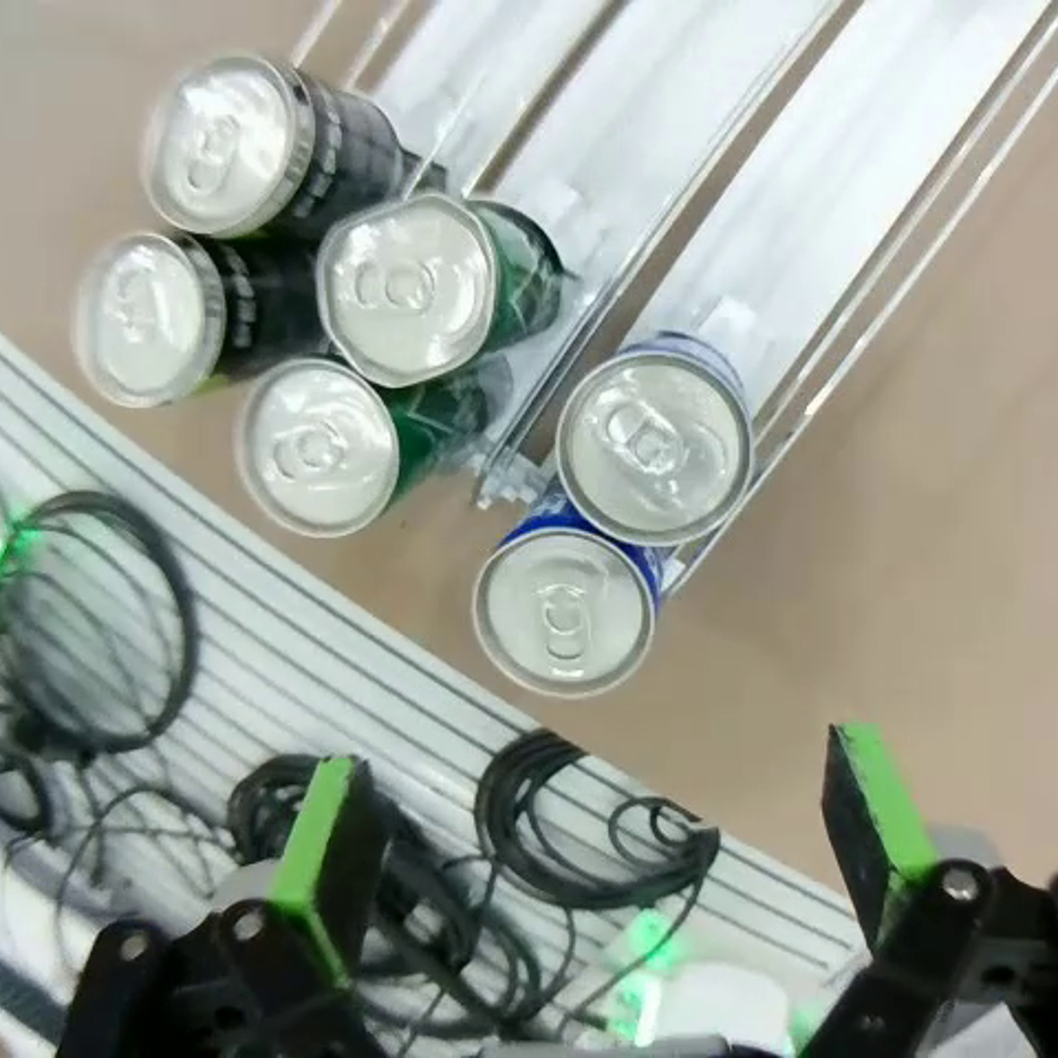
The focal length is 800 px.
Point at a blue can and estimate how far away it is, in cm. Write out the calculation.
Location: (565, 605)
Edge pixels: (494, 553), (645, 653)
Size in pixels = √((645 - 494)² + (653 - 553)²) = 181 px
Physical size ≈ 5.0 cm
Depth = focal length · physical size / size in pixels = 800 · 5.0 / 181 = 22.1 cm
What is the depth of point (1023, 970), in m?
0.091
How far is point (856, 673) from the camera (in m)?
0.376
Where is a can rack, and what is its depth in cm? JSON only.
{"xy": [933, 87], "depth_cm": 28.1}
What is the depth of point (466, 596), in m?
0.378
